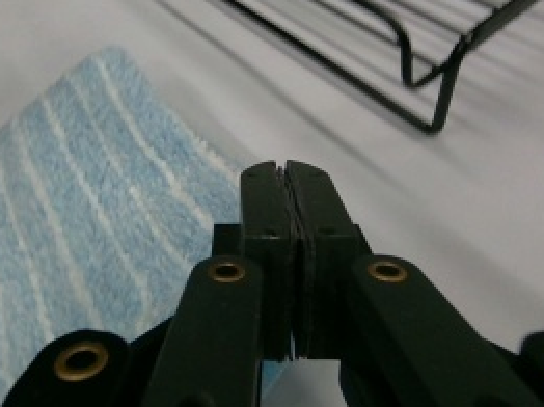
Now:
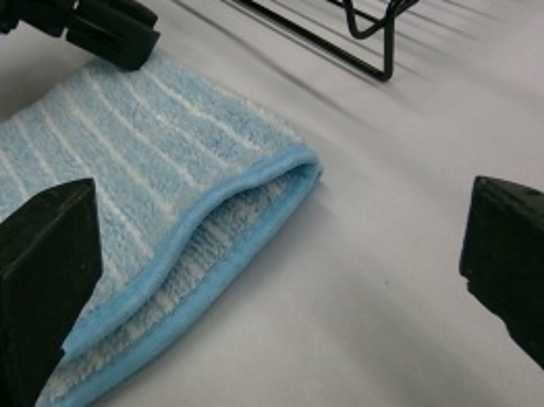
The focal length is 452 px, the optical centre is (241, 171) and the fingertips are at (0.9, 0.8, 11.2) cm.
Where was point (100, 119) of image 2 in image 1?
[56, 185]
